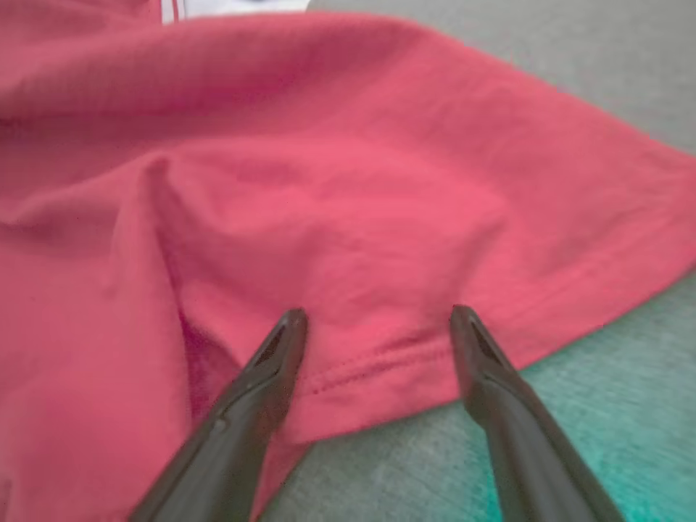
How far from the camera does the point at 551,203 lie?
10.7 centimetres

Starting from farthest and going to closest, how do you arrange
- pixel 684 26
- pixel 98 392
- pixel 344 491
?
pixel 684 26 > pixel 98 392 > pixel 344 491

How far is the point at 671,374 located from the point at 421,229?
75mm

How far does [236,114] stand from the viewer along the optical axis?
0.156 m

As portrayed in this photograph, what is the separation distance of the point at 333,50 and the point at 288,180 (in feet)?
0.177

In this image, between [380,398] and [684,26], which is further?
[684,26]

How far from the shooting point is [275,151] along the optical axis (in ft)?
0.454

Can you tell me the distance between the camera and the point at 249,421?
0.228 feet

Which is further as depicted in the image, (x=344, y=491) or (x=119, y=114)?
(x=119, y=114)

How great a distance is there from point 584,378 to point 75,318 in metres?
0.163

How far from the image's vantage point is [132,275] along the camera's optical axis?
11.3 cm

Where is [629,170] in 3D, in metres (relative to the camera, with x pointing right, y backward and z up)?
(0.086, -0.105, 0.028)

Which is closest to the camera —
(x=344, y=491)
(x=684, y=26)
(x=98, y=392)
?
(x=344, y=491)

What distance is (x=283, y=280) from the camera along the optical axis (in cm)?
11.2

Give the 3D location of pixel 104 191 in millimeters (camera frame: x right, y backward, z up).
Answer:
(-89, -137, 25)

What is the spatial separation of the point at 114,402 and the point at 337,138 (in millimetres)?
117

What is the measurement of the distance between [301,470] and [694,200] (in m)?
0.136

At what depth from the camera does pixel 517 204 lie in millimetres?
112

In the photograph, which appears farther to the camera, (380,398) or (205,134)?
(205,134)

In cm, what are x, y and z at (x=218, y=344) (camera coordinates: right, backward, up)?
(-4.0, -11.1, -2.6)

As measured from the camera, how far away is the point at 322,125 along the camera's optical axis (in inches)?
5.77

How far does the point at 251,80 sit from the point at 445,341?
0.126m

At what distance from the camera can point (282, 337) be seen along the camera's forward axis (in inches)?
3.65
